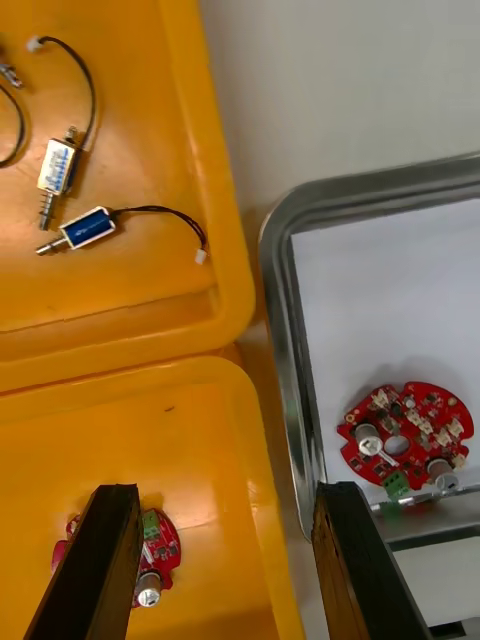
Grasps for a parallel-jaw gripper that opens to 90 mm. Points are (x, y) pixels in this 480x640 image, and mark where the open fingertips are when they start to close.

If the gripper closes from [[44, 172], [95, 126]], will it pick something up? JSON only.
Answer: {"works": false, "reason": "finger_hits_object"}

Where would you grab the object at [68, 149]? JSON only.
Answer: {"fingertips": [[30, 169], [89, 192]]}

